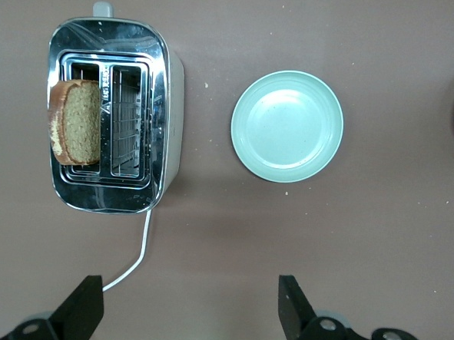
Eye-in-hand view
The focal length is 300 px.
Counting only the direction the gripper points, the toaster at (112,115) is ahead of the jaw tips by 22.1cm.
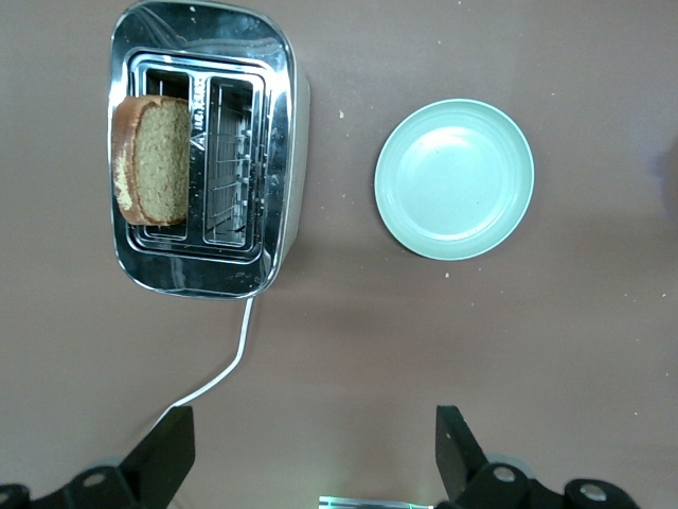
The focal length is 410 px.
Counting only the direction the gripper points, the toaster at (270,159) is ahead of the jaw tips by 19.3cm.
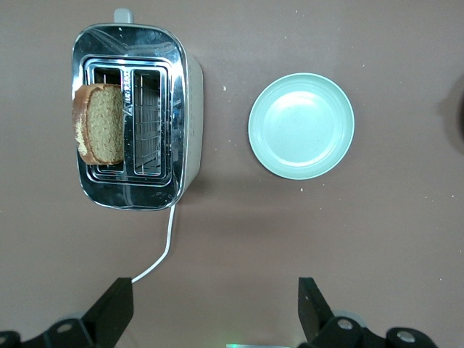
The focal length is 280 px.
Counting only the direction the gripper points, the toaster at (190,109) is ahead of the jaw tips by 23.5cm.
